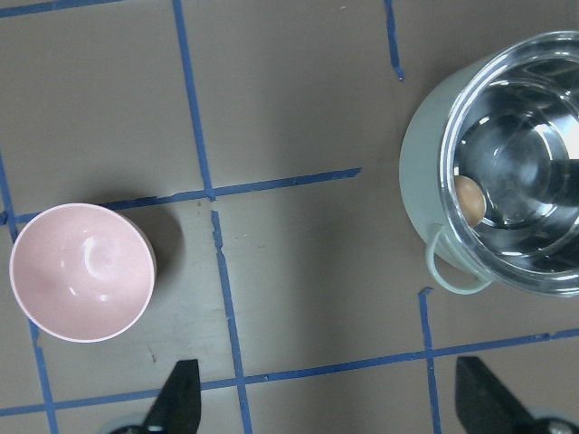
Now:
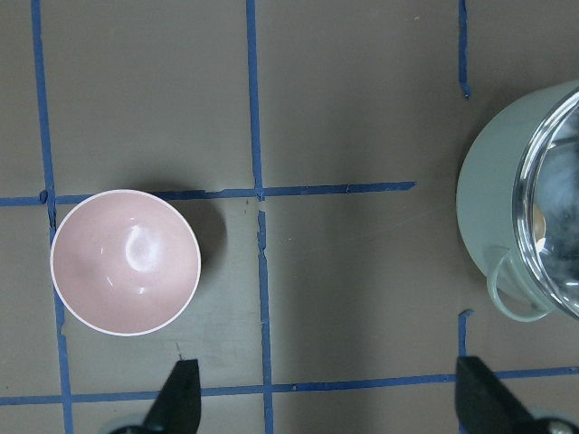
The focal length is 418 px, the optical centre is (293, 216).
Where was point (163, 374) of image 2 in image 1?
[137, 376]
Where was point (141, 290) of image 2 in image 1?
[104, 298]
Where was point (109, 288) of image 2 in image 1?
[74, 299]
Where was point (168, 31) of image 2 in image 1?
[104, 46]
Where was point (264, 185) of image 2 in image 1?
[214, 186]
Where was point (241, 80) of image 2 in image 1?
[180, 87]
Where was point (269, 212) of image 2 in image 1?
[221, 212]
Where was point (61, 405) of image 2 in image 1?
[45, 413]
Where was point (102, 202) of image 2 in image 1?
[53, 217]
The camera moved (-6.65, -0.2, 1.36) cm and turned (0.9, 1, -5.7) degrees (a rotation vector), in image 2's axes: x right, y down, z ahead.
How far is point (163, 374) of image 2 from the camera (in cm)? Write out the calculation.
Same point in image 1: (137, 376)
Lens distortion: small
With the camera's turn undone = (137, 376) rotated by (-0.9, -1, 5.7) degrees = (112, 368)
Shift in x = 112 - 163 = -51 px
Pixels from centre = 112 - 293 = -181 px
Depth = (focal length * move right - pixels from centre * move ahead) / shift = (418 * (-6.65) - (-181) * 1.36) / (-51) = (-2779.7 - (-246.16)) / (-51) = -2533.54 / (-51) = 49.7 cm
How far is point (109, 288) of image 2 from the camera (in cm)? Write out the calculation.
Same point in image 1: (74, 299)
Lens distortion: small
With the camera's turn undone = (74, 299) rotated by (-0.9, -1, 5.7) degrees = (56, 284)
Shift in x = 56 - 109 = -53 px
Pixels from centre = 56 - 293 = -237 px
Depth = (focal length * move right - pixels from centre * move ahead) / shift = (418 * (-6.65) - (-237) * 1.36) / (-53) = (-2779.7 - (-322.32)) / (-53) = -2457.38 / (-53) = 46.4 cm
